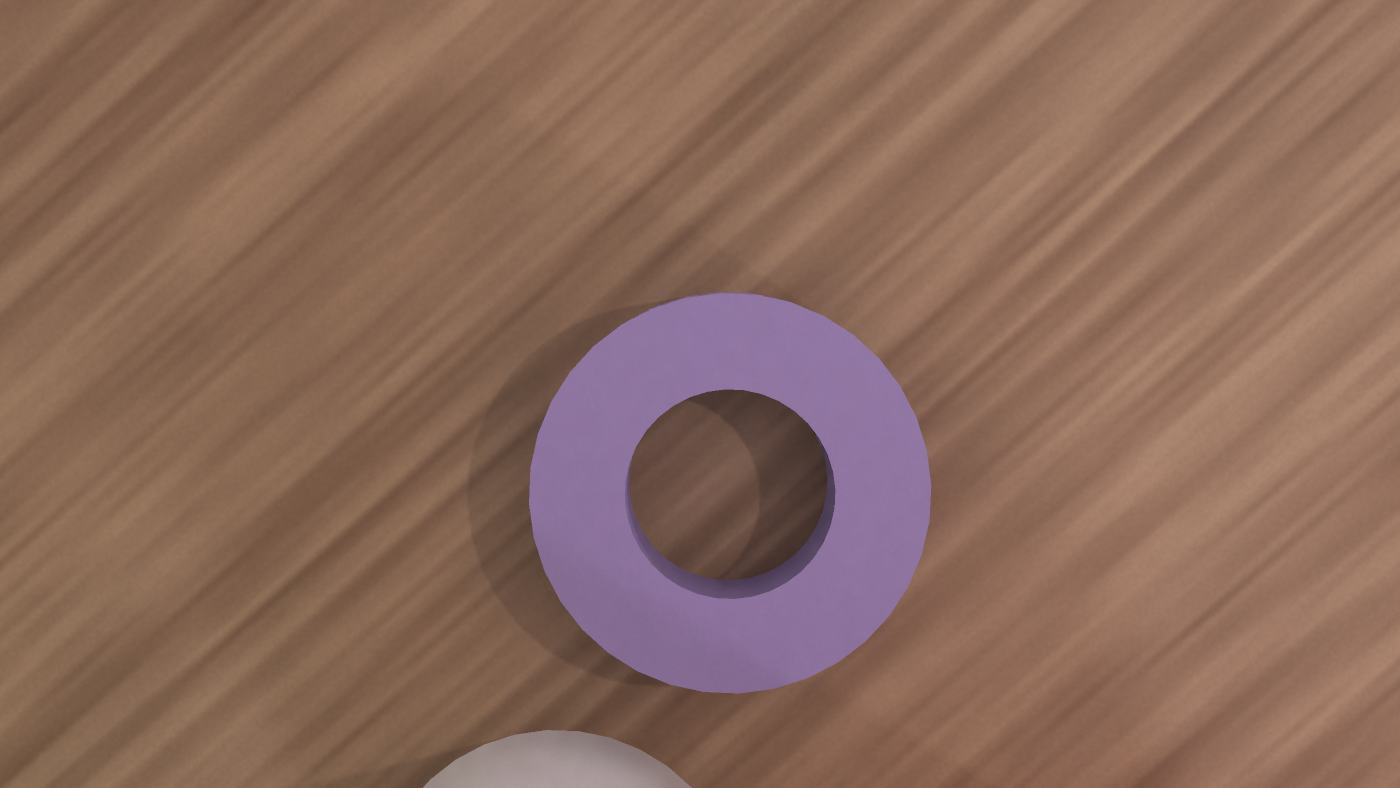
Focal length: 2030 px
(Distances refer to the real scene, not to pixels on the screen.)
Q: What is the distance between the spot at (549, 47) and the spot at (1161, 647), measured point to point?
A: 138 millimeters.
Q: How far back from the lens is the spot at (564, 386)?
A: 308 millimeters.
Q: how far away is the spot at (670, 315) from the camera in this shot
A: 307 millimeters.
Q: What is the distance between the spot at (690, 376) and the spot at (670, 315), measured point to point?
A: 10 millimeters.
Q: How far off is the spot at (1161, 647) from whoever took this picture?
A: 330 millimeters.
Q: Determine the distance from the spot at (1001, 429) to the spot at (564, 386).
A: 72 millimeters.
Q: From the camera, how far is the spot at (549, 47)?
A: 324 millimeters.
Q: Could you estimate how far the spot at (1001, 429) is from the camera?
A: 327 millimeters.
